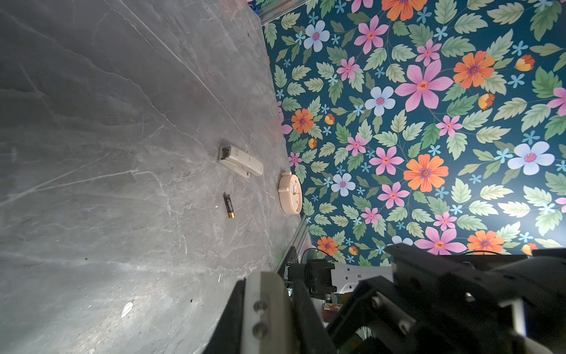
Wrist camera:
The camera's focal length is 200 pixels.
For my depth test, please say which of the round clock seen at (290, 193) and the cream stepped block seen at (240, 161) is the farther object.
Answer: round clock
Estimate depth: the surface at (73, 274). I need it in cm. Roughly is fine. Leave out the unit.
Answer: 18
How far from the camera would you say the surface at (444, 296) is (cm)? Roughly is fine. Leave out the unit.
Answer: 10
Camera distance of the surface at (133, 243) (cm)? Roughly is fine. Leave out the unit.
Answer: 22
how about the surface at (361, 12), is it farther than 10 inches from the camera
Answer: yes
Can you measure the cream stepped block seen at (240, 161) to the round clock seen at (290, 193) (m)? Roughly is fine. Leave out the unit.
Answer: 0.27
